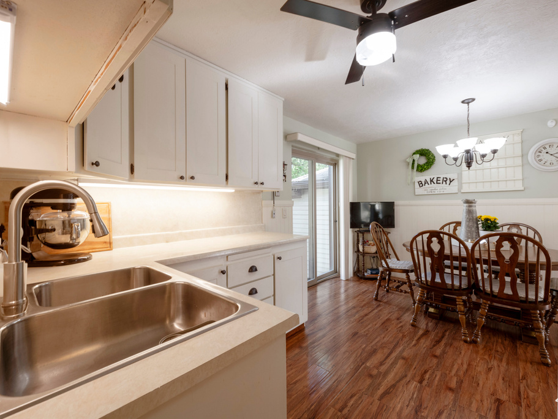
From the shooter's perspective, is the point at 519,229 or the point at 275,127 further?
the point at 519,229

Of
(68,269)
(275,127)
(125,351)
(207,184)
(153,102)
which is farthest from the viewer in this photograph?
(275,127)

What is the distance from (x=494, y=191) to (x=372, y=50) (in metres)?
3.40

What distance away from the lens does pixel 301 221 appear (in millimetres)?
3917

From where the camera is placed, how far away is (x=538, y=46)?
6.74ft

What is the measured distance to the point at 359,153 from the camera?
199 inches

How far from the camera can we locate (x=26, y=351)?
0.69m

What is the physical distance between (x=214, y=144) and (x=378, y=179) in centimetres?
356

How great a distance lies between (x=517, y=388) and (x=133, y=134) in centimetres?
298

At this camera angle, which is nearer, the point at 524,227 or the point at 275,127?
the point at 275,127

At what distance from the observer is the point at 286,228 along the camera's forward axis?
3.39 metres

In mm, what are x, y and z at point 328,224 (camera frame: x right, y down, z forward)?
(817, 258, 4471)

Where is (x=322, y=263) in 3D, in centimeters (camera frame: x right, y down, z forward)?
(70, 88, 431)

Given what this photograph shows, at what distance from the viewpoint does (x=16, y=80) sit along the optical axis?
2.53ft

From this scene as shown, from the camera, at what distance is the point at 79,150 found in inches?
51.3

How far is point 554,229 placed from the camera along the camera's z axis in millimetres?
3386

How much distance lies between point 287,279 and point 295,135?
1841 mm

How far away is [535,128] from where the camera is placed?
3.49m

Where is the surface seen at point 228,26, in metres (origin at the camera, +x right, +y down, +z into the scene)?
(-0.34, -1.21, 1.72)

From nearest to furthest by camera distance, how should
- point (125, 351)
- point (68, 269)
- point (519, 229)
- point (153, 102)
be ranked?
point (125, 351) < point (68, 269) < point (153, 102) < point (519, 229)

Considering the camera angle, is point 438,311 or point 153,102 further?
point 438,311

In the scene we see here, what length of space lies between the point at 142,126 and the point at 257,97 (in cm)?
123

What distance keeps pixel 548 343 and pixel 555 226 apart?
1.82 metres
